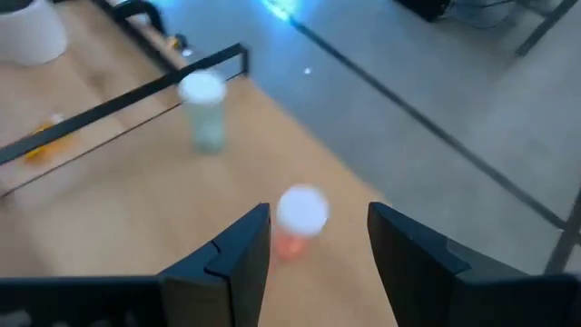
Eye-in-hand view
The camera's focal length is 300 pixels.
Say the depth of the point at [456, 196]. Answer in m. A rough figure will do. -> about 1.50 m
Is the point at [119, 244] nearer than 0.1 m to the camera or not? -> no
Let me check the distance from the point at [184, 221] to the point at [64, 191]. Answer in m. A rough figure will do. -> about 0.08 m
